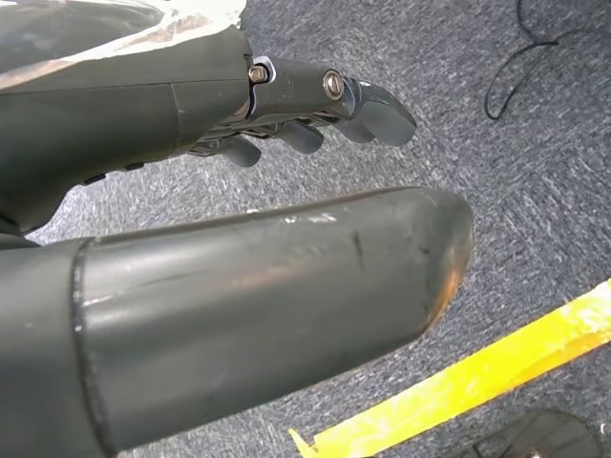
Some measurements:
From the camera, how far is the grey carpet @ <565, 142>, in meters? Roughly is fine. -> It's 0.58m away.
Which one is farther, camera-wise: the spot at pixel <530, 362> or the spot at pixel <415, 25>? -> Probably the spot at pixel <415, 25>.
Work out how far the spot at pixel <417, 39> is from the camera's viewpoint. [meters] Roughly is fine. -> The camera is 0.75m from the spot at pixel <417, 39>.
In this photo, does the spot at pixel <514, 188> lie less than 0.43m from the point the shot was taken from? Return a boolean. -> false
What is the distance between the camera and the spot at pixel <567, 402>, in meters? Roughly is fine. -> The spot at pixel <567, 402> sits about 0.50m away.
